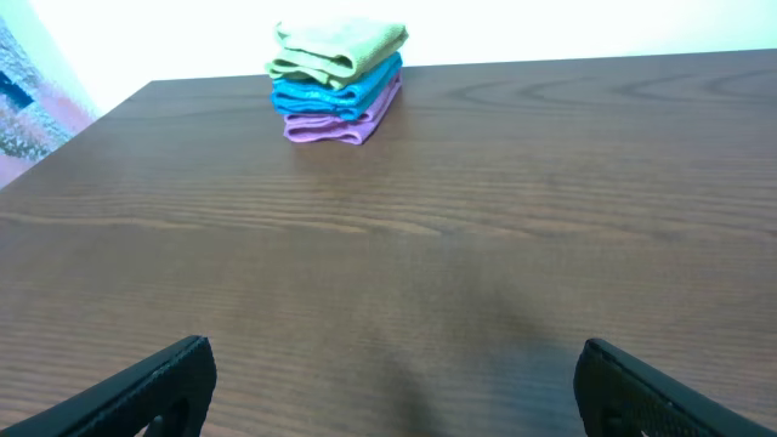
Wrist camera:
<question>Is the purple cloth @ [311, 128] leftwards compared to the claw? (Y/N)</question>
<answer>Y</answer>
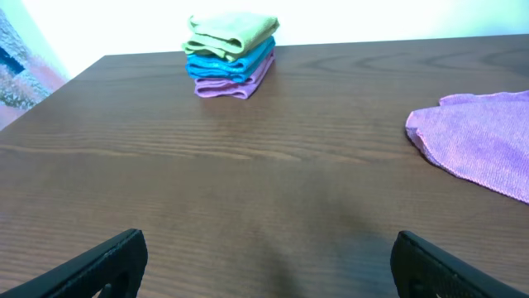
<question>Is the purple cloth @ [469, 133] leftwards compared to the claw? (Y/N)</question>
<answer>N</answer>
